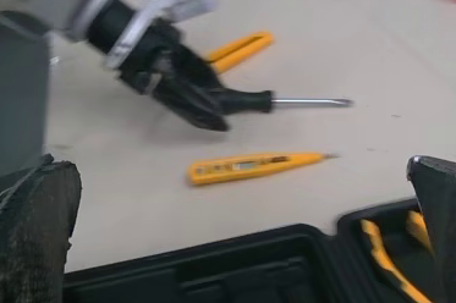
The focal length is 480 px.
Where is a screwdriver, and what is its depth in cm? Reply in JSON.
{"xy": [265, 163], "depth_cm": 38.7}
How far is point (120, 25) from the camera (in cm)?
37.8
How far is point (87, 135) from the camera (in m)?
0.443
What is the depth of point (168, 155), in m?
0.411
